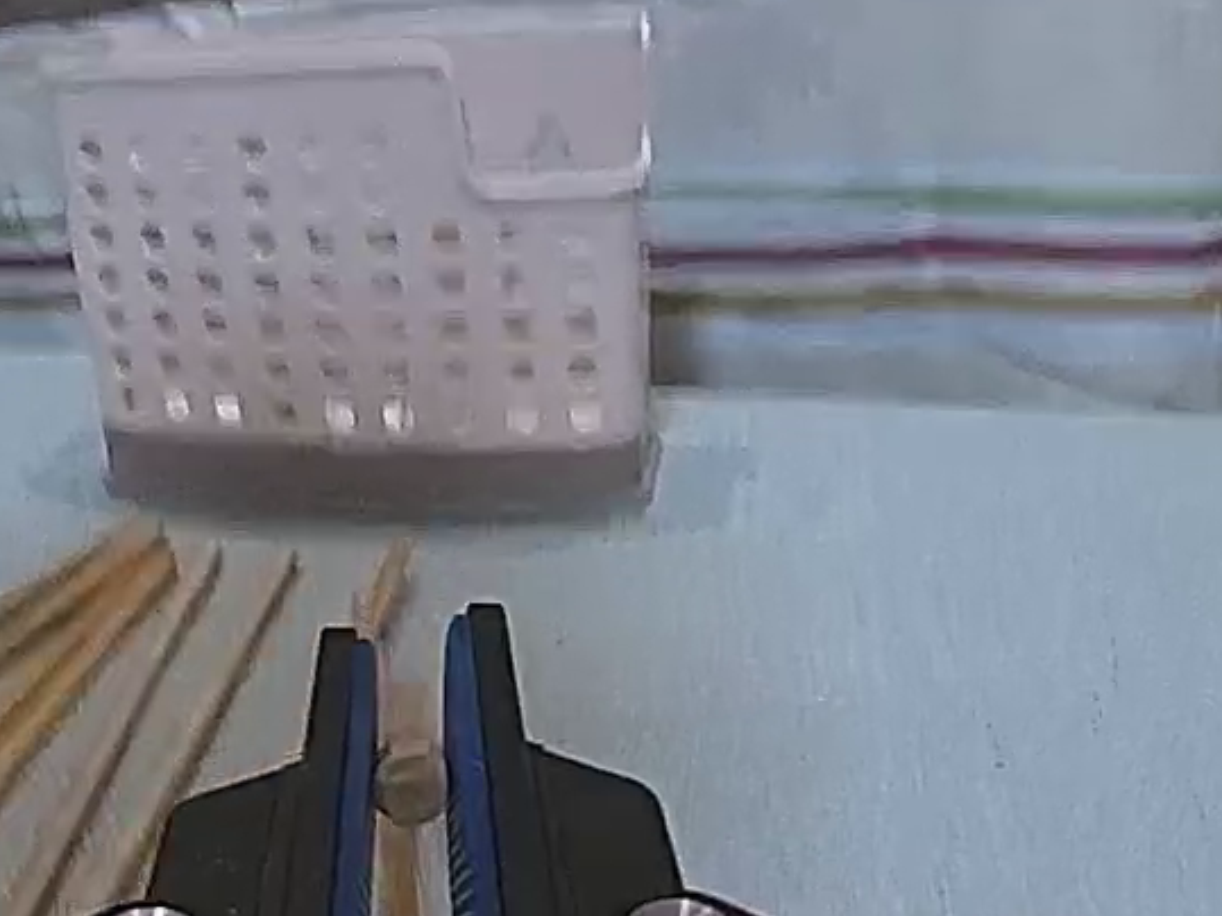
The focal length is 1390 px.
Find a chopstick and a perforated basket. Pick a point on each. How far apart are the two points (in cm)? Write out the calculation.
Chopstick: pixel (21, 601), depth ≈ 38.4 cm
Perforated basket: pixel (361, 264), depth ≈ 40.6 cm
Gap across the image ≈ 13.8 cm
Depth gap = 40.6 - 38.4 = 2.2 cm
Straight-line distance = √(gap across the image² + depth gap²) = √(13.8² + 2.2²) = 14.0 cm
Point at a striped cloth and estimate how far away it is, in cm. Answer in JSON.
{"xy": [1066, 69], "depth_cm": 49.7}
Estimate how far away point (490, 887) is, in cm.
8.7
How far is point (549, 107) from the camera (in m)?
0.434
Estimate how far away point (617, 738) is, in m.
0.310
